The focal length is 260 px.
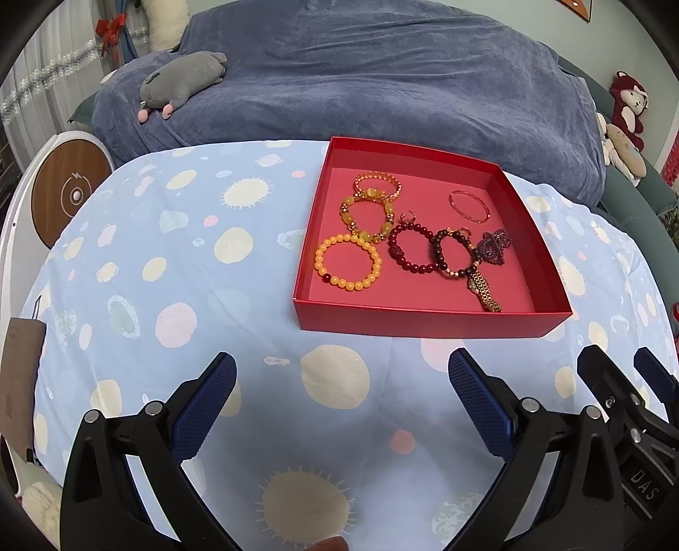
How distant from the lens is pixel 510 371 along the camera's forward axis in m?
0.18

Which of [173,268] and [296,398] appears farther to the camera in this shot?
[173,268]

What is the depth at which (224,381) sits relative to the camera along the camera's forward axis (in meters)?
0.09

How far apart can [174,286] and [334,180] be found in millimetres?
229

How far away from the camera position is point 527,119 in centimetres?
73.7

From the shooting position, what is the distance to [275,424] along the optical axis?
161mm

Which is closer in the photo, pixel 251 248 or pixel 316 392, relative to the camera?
pixel 316 392

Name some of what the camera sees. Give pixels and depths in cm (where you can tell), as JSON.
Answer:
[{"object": "red tray", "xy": [429, 324], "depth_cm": 18.1}, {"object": "orange bead bracelet", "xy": [348, 263]}, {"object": "table", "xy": [178, 263], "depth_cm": 24.0}, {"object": "gold watch", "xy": [484, 293], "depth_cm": 22.3}]

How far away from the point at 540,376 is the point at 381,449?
0.535 feet

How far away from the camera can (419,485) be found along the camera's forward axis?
0.14m

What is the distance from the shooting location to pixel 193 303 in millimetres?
214

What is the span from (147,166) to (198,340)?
407mm

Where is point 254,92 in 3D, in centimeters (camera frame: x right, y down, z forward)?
(-30.1, -64.6, 72.0)

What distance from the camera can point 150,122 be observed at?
0.67 meters

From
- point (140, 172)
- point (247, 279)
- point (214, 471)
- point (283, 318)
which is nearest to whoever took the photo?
point (214, 471)

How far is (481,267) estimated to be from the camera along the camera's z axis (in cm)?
25.1

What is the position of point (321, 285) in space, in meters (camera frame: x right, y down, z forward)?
(-0.017, 0.009, 0.230)

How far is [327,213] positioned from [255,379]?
0.19m
